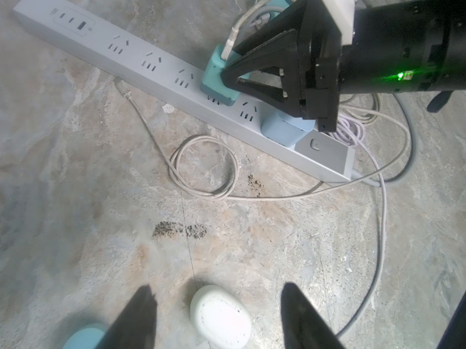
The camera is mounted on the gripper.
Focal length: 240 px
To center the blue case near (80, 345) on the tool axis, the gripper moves 11.3 cm to the left and 13.2 cm down.
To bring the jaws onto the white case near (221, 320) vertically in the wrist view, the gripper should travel 13.3 cm down.
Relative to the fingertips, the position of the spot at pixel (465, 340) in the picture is lower.
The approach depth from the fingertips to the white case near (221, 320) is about 6.8 cm.
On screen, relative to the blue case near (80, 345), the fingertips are higher.
